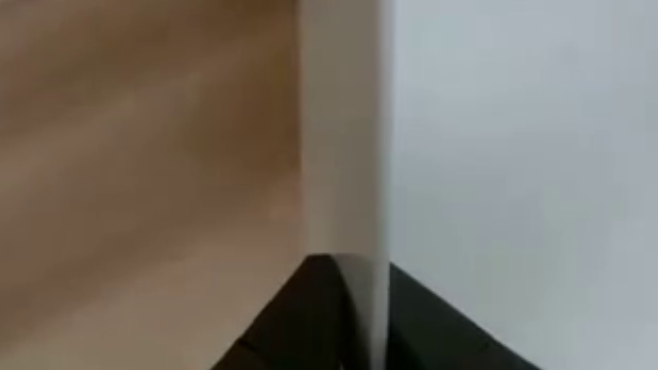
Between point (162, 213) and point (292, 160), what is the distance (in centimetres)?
4.0

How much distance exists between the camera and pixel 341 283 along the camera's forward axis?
9.4 cm

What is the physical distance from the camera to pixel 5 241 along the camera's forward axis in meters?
0.17

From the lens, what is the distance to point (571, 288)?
189 mm

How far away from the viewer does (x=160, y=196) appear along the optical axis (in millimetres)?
182

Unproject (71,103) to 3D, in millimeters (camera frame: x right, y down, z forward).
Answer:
(-63, -20, 164)

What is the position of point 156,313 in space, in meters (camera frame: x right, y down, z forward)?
(-0.049, 0.036, 0.192)

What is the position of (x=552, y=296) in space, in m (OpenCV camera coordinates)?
(0.059, 0.030, 0.188)

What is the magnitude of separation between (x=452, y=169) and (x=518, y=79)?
0.093 ft

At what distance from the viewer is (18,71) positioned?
156 mm

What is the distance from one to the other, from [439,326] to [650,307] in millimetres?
140

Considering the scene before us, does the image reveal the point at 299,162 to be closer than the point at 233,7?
No

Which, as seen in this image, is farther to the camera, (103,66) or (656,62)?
(656,62)

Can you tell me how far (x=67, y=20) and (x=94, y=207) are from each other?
0.05 metres

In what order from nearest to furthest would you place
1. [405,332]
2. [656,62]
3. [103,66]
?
[405,332], [103,66], [656,62]

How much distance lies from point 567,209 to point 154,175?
109mm

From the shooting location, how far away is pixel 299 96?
0.633 ft

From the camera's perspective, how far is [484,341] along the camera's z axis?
7.7 centimetres

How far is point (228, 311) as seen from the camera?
203 mm

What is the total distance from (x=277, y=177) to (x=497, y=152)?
6.0 centimetres

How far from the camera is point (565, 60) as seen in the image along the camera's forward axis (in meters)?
0.18

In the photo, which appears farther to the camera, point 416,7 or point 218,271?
point 218,271

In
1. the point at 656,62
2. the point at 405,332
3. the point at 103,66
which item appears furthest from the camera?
the point at 656,62
